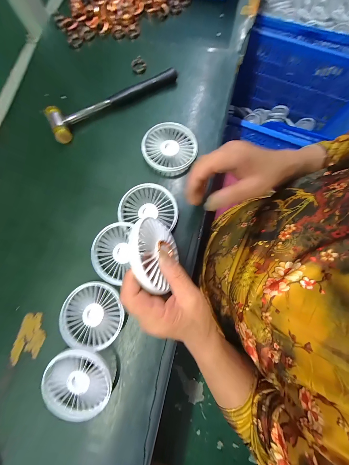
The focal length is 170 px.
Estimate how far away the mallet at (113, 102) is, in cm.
31.3
